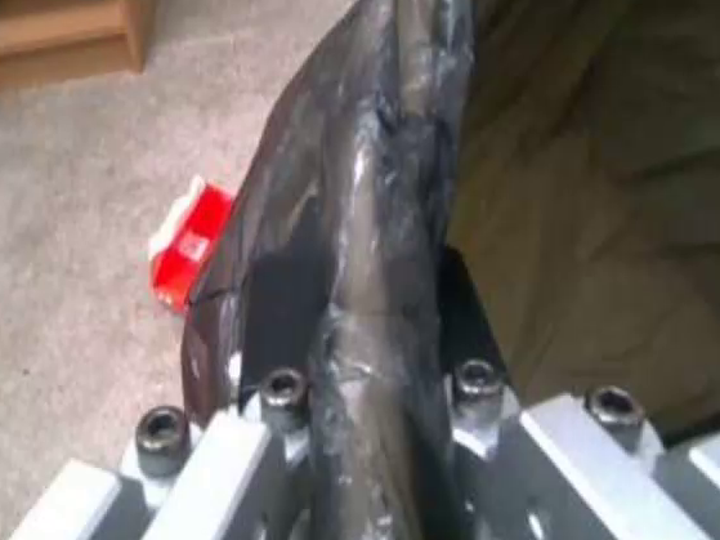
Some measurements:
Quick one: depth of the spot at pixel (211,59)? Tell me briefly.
Its depth is about 101.4 cm.
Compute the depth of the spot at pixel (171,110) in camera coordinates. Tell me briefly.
93.5 cm, roughly.
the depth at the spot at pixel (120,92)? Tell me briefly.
I'd say 96.9 cm.
